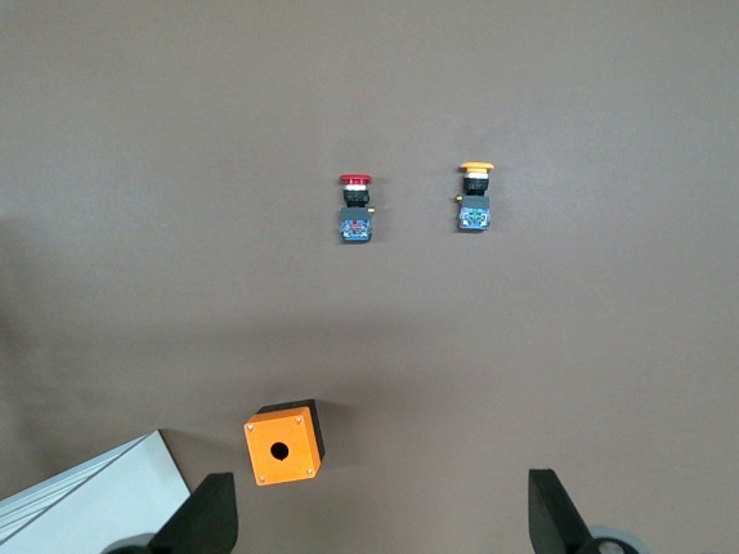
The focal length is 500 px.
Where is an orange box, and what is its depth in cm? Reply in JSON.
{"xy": [285, 438], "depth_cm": 58.5}
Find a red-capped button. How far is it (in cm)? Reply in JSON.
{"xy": [350, 179], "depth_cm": 57.9}
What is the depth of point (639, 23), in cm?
57.4
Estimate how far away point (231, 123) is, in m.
0.599
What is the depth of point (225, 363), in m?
0.638
